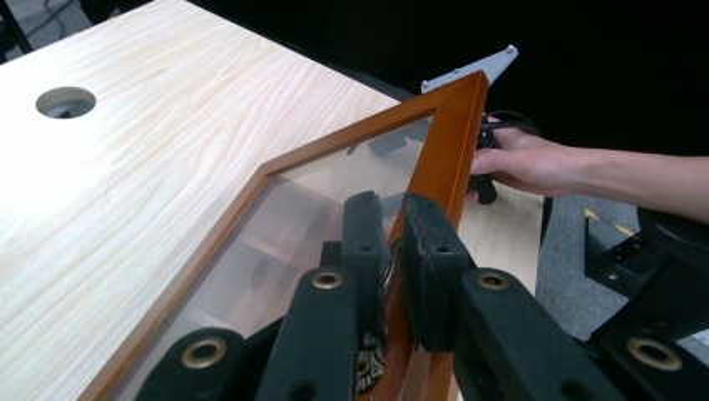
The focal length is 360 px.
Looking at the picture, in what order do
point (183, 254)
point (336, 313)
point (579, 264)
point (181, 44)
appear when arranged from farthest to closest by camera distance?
point (579, 264), point (181, 44), point (183, 254), point (336, 313)

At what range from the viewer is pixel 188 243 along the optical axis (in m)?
0.314

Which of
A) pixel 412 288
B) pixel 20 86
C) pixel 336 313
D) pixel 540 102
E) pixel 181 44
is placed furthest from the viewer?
pixel 540 102

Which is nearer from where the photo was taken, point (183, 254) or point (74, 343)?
point (74, 343)

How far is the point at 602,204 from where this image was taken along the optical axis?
1.625m

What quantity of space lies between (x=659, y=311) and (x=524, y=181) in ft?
0.835

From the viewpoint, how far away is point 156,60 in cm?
43.8

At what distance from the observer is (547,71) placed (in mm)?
600

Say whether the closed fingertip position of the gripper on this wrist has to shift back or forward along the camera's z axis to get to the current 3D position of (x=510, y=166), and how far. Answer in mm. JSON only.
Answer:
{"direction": "forward", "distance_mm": 216}

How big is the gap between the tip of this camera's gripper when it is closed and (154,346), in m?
0.198

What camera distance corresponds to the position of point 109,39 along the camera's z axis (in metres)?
0.441

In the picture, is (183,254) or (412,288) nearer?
(412,288)

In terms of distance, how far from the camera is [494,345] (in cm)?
5.9

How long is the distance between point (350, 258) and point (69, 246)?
12.15 inches

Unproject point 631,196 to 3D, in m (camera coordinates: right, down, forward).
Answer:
(0.261, -0.004, 0.340)

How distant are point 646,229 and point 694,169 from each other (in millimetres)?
66

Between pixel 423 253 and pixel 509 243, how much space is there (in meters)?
0.364

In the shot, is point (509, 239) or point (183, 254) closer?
point (183, 254)

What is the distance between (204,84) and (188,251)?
0.227 meters

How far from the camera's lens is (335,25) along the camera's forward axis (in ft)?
2.316

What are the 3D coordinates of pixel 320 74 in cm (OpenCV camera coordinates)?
(-4.8, -17.6, 50.4)

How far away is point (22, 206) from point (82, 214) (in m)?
0.044

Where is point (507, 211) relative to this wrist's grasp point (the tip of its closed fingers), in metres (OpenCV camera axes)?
(0.174, 0.005, 0.322)

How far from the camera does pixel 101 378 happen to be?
229 millimetres

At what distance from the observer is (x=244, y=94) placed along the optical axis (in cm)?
44.4

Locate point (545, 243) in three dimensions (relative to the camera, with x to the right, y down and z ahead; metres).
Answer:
(0.739, 0.163, 1.397)

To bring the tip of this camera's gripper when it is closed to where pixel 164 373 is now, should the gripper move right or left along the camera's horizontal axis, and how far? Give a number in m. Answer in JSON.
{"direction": "left", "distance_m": 0.038}
